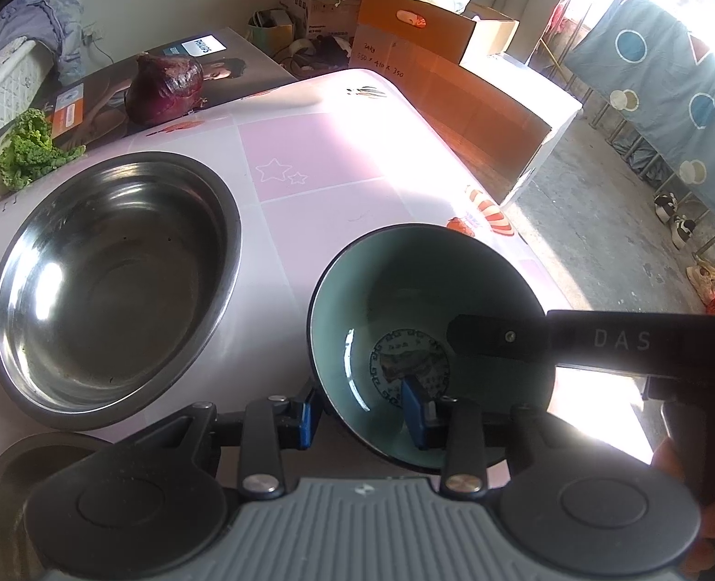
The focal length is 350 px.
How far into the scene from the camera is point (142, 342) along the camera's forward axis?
0.166 metres

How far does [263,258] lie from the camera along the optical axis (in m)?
0.209

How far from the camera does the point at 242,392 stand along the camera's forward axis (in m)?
0.167

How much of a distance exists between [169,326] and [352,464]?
0.125 meters

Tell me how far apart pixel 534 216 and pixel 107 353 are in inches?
46.78

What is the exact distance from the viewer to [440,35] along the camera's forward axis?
1.927 ft

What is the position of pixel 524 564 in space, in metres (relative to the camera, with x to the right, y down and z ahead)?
(0.025, 0.042, 0.035)

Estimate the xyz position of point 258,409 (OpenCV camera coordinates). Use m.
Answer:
(-0.029, 0.034, 0.092)

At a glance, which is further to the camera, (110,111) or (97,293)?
(110,111)

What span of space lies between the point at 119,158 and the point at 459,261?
0.726 ft

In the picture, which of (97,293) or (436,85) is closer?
(97,293)

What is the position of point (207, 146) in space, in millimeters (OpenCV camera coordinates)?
(-127, -123, 253)

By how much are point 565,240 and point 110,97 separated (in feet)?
4.196

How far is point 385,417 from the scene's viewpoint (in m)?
0.152

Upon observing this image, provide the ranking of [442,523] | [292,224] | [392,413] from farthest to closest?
[292,224]
[392,413]
[442,523]

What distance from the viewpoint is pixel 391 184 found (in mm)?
260

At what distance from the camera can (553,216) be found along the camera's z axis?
3.489ft

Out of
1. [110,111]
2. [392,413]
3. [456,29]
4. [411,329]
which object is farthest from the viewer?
[456,29]

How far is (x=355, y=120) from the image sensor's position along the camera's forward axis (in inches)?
11.87

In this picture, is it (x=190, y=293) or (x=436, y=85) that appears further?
(x=436, y=85)

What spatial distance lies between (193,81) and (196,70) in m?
0.015

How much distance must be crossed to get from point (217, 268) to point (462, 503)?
0.150m

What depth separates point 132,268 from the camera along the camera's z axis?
18.4 cm
